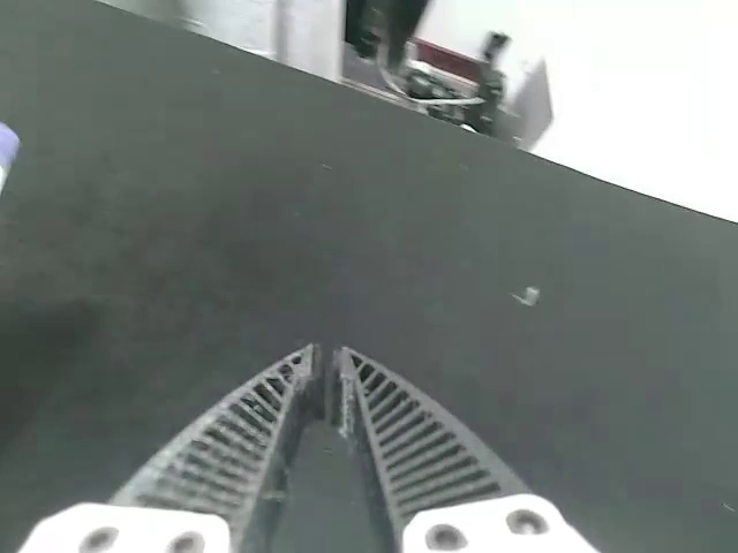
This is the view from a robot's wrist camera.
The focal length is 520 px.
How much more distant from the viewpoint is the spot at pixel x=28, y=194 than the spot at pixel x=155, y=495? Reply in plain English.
How much farther the spot at pixel x=28, y=194 is than the spot at pixel x=155, y=495 from the camera: 24.3 centimeters.

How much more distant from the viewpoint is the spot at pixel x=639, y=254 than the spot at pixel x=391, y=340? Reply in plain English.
How much farther the spot at pixel x=639, y=254 is than the spot at pixel x=391, y=340 from the camera: 9.5 centimeters.

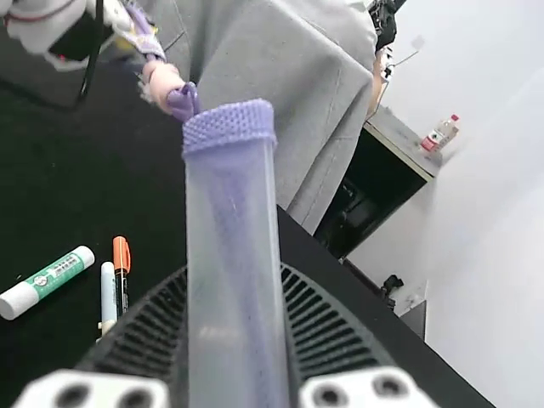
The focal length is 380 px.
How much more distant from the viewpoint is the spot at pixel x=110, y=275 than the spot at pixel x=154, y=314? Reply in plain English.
How much farther the spot at pixel x=110, y=275 is than the spot at pixel x=154, y=314 from the camera: 24.9 centimeters.

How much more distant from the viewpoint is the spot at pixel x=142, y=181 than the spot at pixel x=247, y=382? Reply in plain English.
How much farther the spot at pixel x=142, y=181 is than the spot at pixel x=247, y=382 from the camera: 38.8 centimeters.

